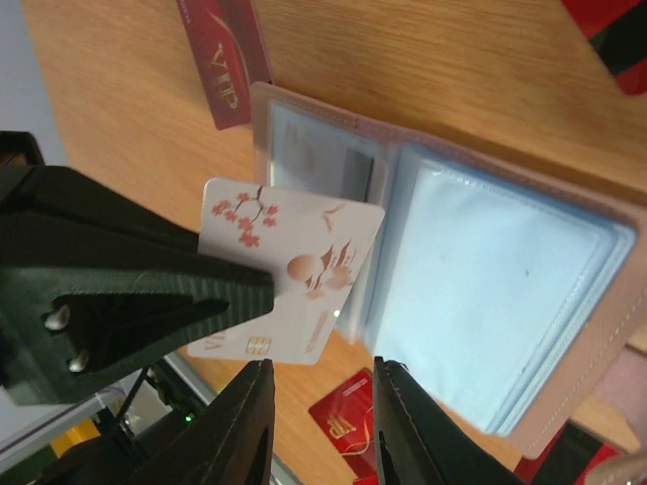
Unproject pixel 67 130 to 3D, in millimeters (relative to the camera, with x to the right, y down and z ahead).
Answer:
(-250, -108, 389)

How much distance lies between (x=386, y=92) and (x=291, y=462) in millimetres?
300

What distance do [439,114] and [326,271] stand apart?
0.205 feet

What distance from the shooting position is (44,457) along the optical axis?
70.0 centimetres

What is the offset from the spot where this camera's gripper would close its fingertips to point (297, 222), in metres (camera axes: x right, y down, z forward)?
(-0.008, -0.039, 0.026)

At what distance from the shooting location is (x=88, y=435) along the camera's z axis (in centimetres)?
78.5

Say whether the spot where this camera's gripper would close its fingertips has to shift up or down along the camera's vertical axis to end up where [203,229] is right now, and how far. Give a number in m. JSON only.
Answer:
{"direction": "up", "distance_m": 0.037}

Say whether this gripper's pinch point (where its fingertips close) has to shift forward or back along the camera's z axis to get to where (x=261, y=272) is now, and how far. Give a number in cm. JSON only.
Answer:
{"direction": "forward", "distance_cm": 3.6}

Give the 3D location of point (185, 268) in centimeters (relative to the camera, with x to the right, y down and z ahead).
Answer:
(-4.0, 0.9, 11.9)

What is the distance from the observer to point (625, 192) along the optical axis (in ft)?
0.33

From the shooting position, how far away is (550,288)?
0.370 feet

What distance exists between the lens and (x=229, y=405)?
0.07 m

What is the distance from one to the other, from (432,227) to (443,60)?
5.2 cm

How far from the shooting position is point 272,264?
0.13 meters

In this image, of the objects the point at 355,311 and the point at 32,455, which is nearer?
the point at 355,311

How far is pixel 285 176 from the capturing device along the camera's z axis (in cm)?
17.5

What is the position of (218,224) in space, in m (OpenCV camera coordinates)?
(-0.030, -0.004, 0.119)

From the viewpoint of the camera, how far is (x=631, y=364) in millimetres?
114

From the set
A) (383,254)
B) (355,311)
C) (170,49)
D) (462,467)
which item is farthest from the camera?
(170,49)

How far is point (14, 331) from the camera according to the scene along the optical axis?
10.6 centimetres

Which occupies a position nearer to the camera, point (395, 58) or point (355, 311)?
point (395, 58)

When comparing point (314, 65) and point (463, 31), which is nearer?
point (463, 31)

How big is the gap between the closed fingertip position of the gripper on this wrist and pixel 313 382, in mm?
160

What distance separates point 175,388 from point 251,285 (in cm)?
36.7

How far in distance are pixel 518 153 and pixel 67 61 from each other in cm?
35.5

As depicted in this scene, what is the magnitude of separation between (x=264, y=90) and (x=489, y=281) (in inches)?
4.69

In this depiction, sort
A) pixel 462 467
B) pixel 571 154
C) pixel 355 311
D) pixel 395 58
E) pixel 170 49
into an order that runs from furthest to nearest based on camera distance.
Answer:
pixel 170 49 > pixel 355 311 > pixel 395 58 > pixel 571 154 > pixel 462 467
